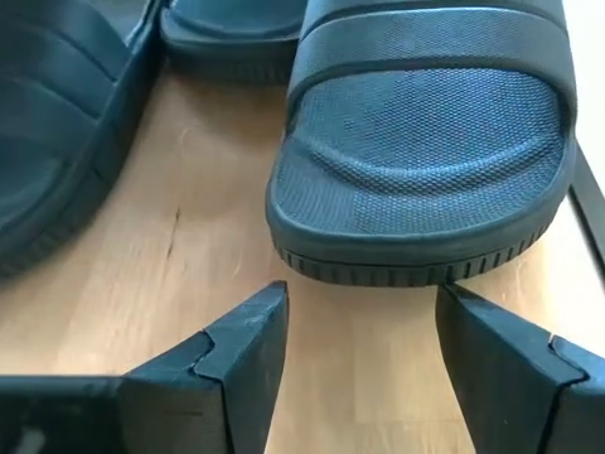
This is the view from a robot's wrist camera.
[request] Which has the larger depth value, pixel (x=53, y=27) or pixel (x=143, y=102)?
[reply] Pixel (x=143, y=102).
[request] Which has the larger depth value, pixel (x=523, y=315) or pixel (x=222, y=280)?
[reply] Pixel (x=222, y=280).
[request] Which has the larger depth value, pixel (x=487, y=347) or pixel (x=279, y=285)?
[reply] Pixel (x=279, y=285).
[request] How far are pixel (x=143, y=102) and pixel (x=487, y=347) from each other (millimeters)? Write numbers in words.
[reply] One hundred ninety-two millimetres.
